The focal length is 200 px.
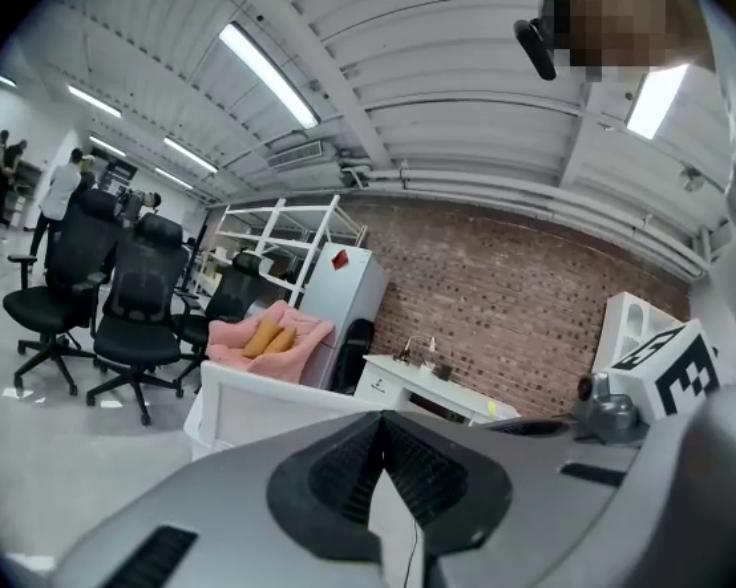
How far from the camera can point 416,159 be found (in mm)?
2187

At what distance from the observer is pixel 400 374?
1316 mm

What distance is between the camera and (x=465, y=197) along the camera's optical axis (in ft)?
6.028

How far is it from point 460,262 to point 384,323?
3.270ft

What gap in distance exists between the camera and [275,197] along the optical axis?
3.750m

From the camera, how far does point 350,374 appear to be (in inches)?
67.25

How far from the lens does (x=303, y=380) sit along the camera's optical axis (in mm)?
1607

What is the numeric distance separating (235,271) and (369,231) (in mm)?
1597

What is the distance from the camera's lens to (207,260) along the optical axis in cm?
347.3

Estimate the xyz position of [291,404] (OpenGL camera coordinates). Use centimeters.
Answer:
(-16.1, -22.7, -37.1)

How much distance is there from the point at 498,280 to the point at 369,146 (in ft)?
6.509

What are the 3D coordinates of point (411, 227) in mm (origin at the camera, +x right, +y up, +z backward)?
(493, 774, -2245)

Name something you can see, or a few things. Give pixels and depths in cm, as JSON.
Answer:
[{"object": "chair", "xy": [296, 335], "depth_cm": 153.0}, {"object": "desk", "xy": [433, 388], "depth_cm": 124.3}]

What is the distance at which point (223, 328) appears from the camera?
127.3 cm

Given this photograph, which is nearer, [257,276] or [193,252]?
[257,276]

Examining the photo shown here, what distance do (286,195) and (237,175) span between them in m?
2.070

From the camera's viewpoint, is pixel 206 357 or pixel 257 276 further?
pixel 257 276

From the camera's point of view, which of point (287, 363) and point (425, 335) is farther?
point (425, 335)
